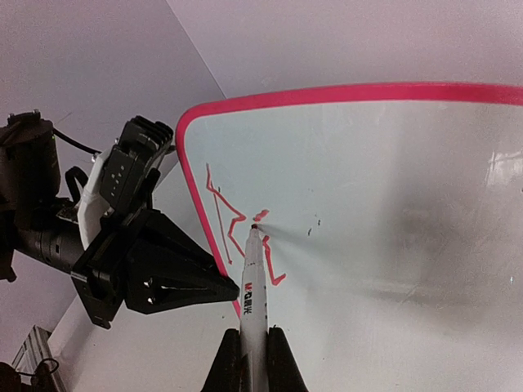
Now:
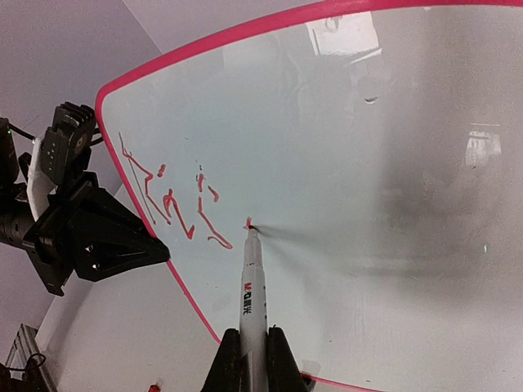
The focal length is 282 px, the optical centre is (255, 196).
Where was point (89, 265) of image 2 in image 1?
[144, 299]
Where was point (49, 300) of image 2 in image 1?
[66, 303]
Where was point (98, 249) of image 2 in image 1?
[156, 282]
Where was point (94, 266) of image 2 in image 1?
[149, 300]
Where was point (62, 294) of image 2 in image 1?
[108, 326]
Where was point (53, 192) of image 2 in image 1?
[105, 214]
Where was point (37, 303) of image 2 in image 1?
[54, 306]
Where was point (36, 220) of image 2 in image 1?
[86, 247]
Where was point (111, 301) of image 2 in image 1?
[138, 316]
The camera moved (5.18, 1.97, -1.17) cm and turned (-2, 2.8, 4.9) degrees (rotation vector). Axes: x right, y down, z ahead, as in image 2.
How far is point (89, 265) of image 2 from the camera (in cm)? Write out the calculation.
Match in image 1: (144, 299)
Lens distortion: too large to triangulate
Depth: about 19.8 cm
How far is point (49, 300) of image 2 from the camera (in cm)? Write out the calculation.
Match in image 1: (66, 303)
Lens distortion: too large to triangulate
Depth: about 51.0 cm
